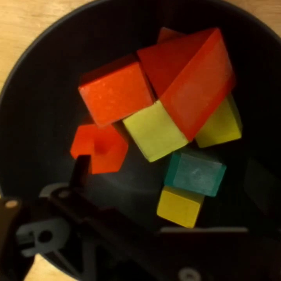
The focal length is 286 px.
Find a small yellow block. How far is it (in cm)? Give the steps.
Pixel: (180, 207)
Edge pixels: (159, 199), (199, 212)
Span in pixels = √((199 - 159)² + (212 - 199)²) = 42 px
Physical span ≈ 2.7 cm
Distance = focal length × physical span / span in pixels = 286 × 2.7 / 42 = 18.4 cm
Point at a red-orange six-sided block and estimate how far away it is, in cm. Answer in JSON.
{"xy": [107, 151], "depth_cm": 18.8}
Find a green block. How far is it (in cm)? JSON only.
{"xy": [197, 172], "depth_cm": 18.6}
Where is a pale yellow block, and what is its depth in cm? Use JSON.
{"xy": [156, 131], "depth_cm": 16.8}
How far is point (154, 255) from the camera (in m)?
0.074
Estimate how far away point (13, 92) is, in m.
0.148
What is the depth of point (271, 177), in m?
0.136
